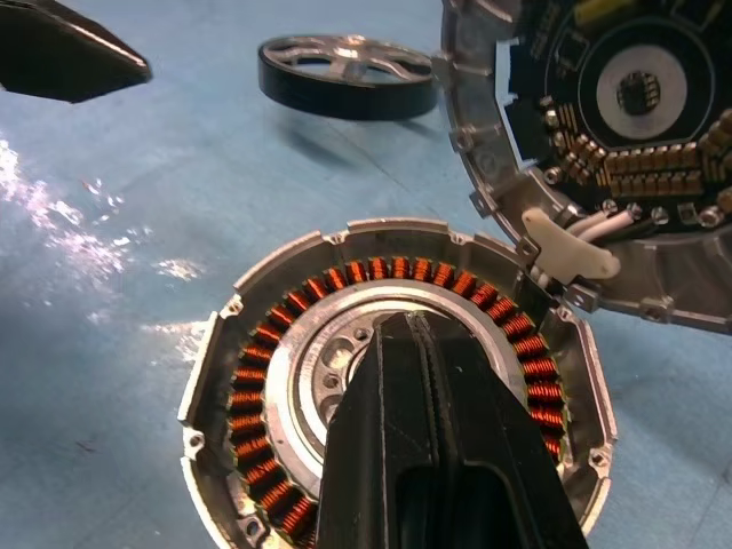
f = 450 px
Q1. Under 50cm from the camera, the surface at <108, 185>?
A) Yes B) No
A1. A

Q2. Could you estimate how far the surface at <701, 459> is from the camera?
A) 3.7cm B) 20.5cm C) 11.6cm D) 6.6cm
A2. C

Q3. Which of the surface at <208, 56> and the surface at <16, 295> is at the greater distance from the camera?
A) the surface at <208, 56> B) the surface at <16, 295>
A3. A

